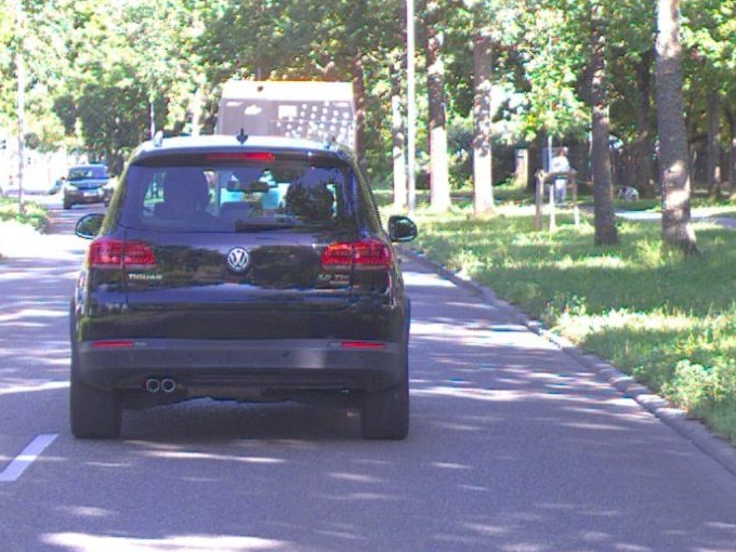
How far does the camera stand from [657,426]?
835 inches

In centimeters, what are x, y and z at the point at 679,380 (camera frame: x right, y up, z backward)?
(210, -70, -2497)

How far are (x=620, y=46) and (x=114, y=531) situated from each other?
41190 mm

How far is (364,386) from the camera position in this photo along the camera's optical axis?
1921 centimetres

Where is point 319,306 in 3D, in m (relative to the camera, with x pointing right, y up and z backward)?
(-0.25, -0.16, -19.00)

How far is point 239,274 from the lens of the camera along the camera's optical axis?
18963 mm

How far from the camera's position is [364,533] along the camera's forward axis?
50.4 ft

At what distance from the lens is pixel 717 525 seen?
15.7 m

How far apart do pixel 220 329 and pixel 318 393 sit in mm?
680

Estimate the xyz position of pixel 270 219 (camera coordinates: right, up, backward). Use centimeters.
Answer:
(-51, 29, -1925)

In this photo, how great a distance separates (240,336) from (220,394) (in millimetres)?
312

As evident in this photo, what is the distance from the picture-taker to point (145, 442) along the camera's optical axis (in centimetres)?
1977

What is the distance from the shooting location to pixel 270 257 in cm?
1898

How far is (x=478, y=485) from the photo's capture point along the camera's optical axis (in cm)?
1766

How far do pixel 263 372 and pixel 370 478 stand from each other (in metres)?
1.26

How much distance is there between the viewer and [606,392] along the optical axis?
2484 cm
